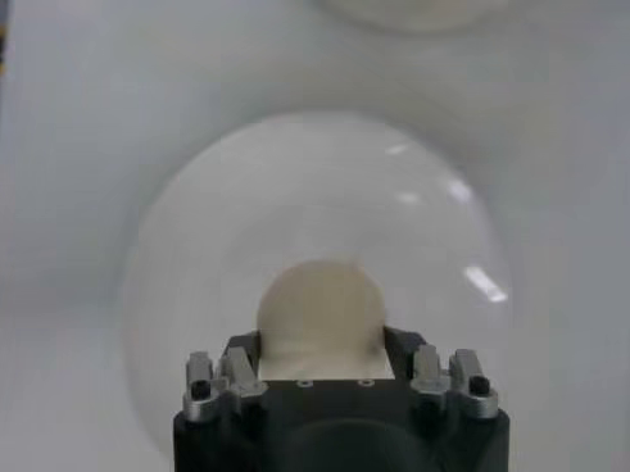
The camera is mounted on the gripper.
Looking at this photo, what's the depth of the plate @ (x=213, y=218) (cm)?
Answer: 31.1cm
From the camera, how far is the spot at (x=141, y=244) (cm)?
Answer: 28.8cm
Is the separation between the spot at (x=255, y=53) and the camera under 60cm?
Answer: Yes
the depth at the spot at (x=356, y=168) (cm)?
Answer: 34.2cm
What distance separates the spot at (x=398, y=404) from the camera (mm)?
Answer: 152mm
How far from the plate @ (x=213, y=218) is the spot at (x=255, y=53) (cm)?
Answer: 13.8cm
